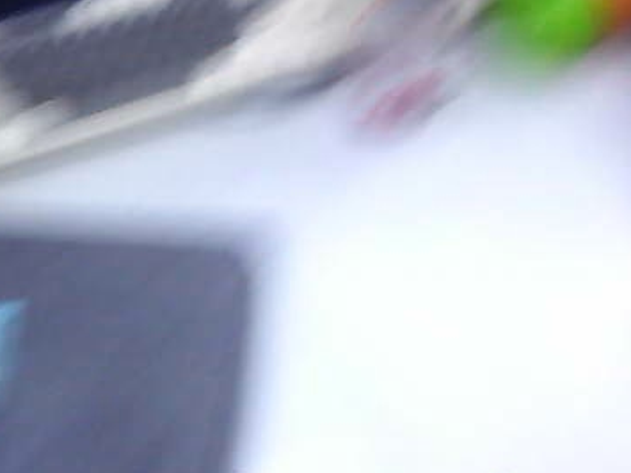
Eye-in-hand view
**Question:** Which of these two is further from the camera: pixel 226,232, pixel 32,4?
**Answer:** pixel 32,4

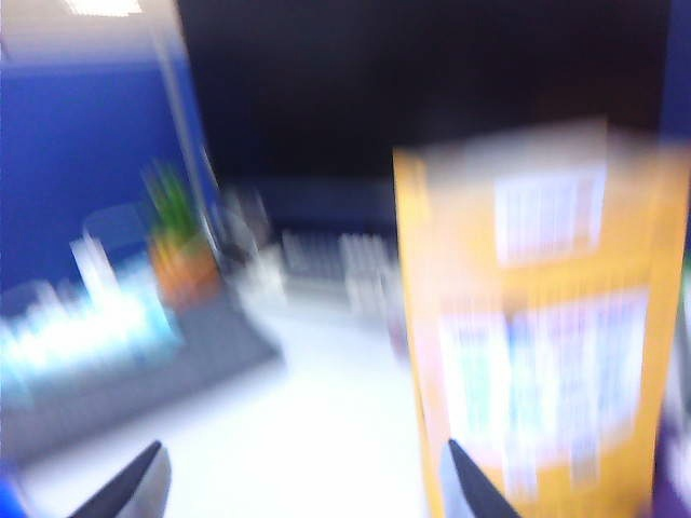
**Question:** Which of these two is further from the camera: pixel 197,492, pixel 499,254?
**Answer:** pixel 197,492

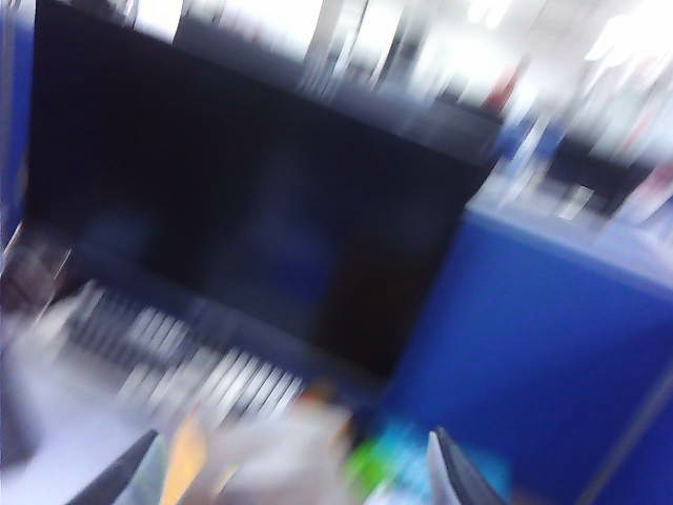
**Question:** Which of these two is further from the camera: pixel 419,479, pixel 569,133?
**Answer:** pixel 569,133

